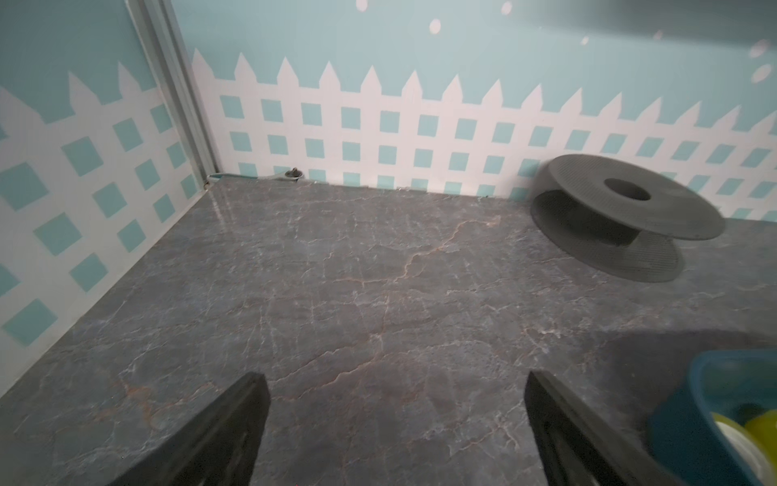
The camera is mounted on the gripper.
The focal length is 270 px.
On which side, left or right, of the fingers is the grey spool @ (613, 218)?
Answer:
right
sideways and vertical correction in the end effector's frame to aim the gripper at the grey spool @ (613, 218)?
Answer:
right: 251 mm / down: 35 mm
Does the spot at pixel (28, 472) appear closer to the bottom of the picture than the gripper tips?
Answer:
yes
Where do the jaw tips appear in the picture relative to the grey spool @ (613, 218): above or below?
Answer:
below
